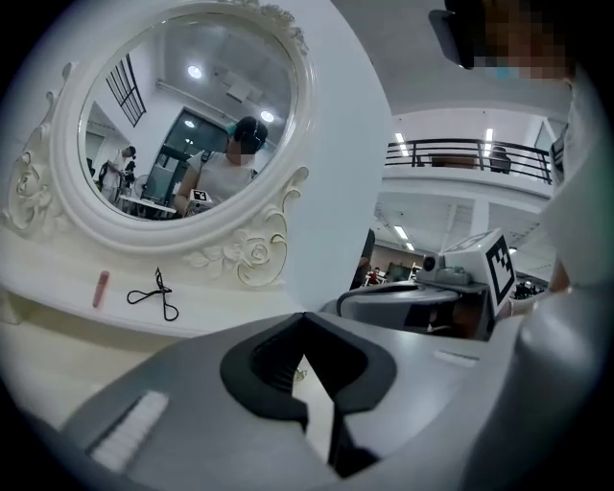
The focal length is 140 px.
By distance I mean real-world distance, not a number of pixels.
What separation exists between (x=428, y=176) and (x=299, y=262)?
2.999 metres

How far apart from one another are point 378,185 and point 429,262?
74.0 centimetres

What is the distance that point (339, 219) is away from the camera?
0.547 m

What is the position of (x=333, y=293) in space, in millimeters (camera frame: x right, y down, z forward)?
(133, 233, 639)

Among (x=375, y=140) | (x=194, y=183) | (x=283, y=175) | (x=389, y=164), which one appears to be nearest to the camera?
(x=194, y=183)

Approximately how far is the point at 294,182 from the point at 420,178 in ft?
10.038

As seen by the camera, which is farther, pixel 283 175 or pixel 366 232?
pixel 366 232

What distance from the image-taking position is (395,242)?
4.347 meters

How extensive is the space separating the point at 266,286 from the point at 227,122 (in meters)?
0.386

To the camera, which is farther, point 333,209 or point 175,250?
point 333,209

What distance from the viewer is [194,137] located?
20.3 centimetres

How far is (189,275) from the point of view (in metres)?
0.231

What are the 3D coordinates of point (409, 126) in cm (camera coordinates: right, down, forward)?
(289.6, -325.3, 282.0)

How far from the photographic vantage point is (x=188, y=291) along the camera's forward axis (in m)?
0.218

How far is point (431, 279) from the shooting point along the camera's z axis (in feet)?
0.424

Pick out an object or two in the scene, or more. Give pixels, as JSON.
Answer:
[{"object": "oval mirror", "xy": [182, 126]}, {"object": "stick", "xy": [99, 287]}, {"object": "curler", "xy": [161, 290]}]

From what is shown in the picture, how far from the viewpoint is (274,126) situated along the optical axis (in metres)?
0.282

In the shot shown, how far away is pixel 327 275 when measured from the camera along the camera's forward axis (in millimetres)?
575
